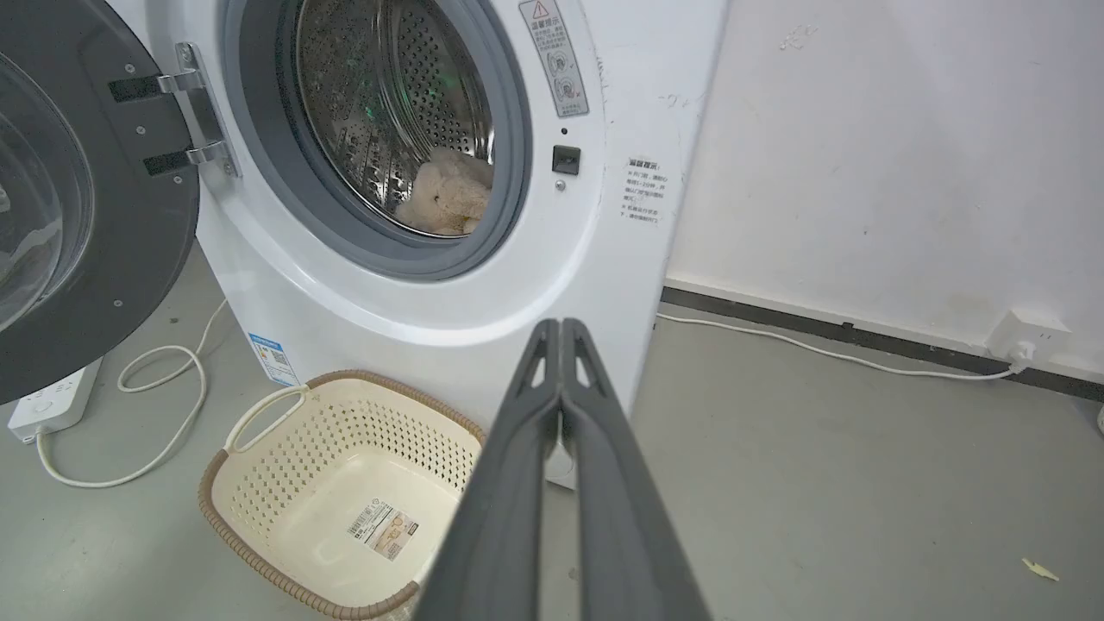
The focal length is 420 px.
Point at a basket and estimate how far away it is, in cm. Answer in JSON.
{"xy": [328, 498], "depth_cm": 59.0}
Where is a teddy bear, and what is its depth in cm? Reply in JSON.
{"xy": [442, 208], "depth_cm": 59.7}
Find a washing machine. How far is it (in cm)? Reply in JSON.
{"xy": [239, 122], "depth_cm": 43.8}
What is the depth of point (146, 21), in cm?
39.0
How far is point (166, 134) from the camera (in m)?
0.41
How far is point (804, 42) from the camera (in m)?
0.64
